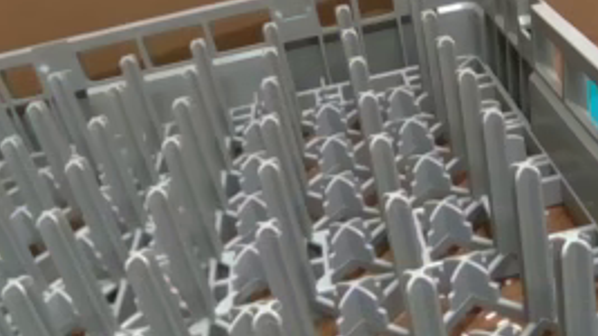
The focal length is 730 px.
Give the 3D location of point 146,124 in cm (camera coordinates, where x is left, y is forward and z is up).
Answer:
(11.5, 56.8, 3.3)

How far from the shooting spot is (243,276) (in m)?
0.398

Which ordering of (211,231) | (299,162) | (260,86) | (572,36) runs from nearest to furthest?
(572,36) → (211,231) → (299,162) → (260,86)

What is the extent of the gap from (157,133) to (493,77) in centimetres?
25.8

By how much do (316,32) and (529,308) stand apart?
31.9 cm

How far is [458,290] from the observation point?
0.342 metres

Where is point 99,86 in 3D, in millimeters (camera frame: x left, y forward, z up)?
(155, 588, 64)

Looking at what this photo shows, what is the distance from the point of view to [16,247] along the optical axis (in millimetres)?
458

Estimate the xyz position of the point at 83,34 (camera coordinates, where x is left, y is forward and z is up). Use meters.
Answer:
(0.165, 0.581, 0.103)

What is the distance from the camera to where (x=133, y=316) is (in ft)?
1.259

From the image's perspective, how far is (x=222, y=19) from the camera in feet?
1.889

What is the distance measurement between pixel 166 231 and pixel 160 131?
217mm

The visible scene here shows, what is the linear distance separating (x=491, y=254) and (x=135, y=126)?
30.4 centimetres

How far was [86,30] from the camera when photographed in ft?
2.027

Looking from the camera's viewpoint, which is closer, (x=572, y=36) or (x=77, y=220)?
(x=572, y=36)

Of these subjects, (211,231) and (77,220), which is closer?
(211,231)

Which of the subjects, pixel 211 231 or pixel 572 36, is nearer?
pixel 572 36

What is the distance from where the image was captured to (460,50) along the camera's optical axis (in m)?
0.562

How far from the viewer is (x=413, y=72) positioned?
579 mm

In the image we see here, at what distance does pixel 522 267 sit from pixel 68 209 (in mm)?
329

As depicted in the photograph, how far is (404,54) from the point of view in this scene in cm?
58.1

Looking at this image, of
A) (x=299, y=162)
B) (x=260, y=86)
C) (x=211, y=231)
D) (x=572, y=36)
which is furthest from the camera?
(x=260, y=86)

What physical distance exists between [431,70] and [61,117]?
290 mm
